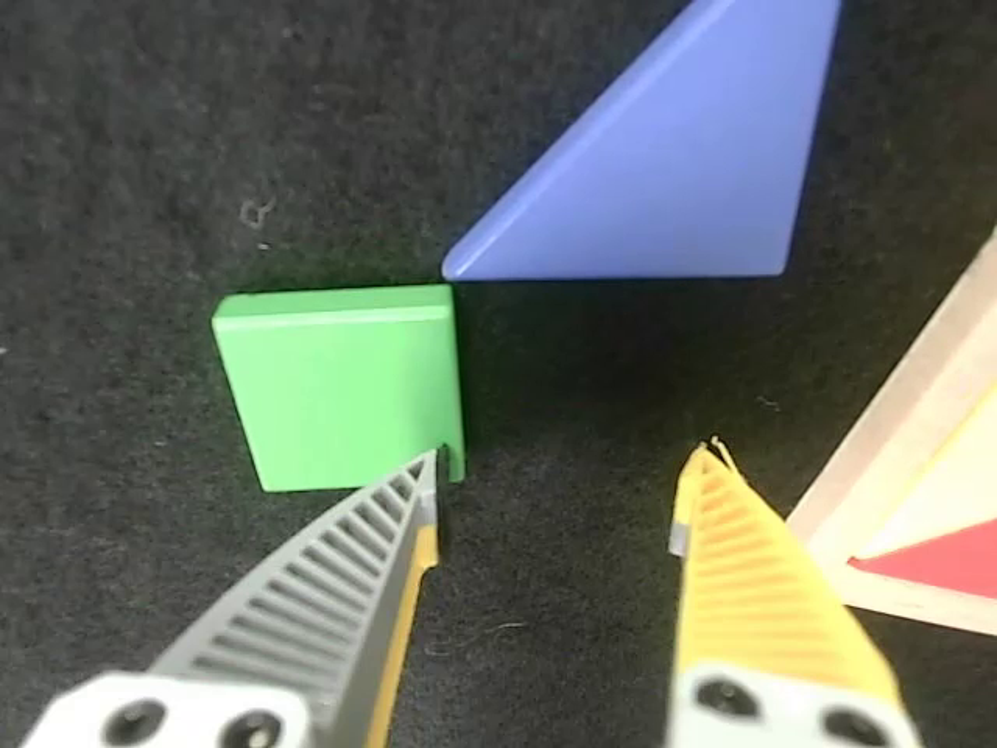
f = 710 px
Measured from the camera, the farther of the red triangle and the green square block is the red triangle.
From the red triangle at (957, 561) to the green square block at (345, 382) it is five inches.
